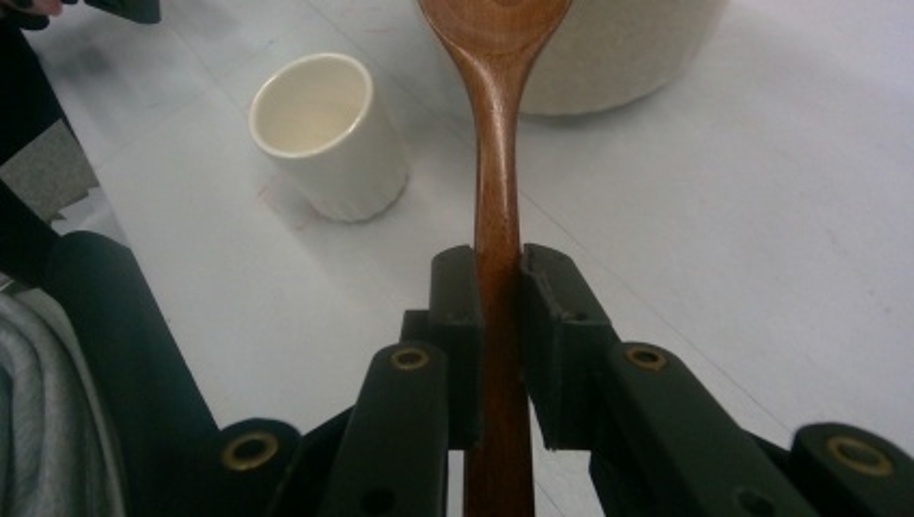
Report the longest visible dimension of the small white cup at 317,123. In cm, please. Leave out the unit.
8.8
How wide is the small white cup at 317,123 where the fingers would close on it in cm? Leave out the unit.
5.5
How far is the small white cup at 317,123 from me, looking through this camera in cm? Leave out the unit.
26.3
